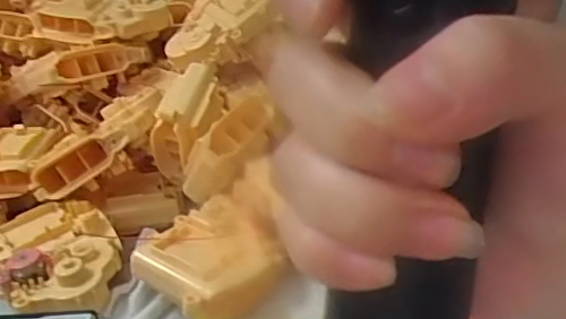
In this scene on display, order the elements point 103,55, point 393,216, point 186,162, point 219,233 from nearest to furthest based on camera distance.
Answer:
point 393,216, point 219,233, point 186,162, point 103,55

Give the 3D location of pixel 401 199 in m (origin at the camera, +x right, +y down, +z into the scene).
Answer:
(0.024, 0.008, 0.131)

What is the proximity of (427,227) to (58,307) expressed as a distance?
294 millimetres

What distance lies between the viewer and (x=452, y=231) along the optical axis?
132mm

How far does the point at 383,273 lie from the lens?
0.136m

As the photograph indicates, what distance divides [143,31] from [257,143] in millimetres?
177

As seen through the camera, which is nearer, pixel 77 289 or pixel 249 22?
pixel 77 289

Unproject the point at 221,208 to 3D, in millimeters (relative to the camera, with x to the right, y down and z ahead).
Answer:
(-40, 32, 413)

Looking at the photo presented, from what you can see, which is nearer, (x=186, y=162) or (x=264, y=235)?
(x=264, y=235)

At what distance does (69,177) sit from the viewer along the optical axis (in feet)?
1.428

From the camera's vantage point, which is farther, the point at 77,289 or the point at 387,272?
the point at 77,289

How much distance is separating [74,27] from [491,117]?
46.4cm

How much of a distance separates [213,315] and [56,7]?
11.89 inches

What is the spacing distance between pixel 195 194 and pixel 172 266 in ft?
0.263

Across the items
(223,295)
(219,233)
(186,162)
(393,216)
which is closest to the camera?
(393,216)

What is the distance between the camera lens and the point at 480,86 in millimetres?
120

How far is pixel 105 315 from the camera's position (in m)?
0.386

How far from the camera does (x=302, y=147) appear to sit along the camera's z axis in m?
0.145

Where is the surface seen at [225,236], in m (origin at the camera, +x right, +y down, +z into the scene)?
(-0.035, 0.047, 0.391)

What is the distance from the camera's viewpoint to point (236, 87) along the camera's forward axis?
0.536m

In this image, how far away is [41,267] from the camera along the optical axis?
1.250ft

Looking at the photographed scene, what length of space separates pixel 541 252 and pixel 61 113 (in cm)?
46.4

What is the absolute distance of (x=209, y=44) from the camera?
50.9 cm
